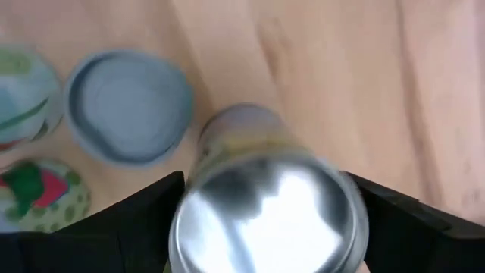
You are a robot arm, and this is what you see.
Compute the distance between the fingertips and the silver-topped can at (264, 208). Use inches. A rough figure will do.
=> about 1 in
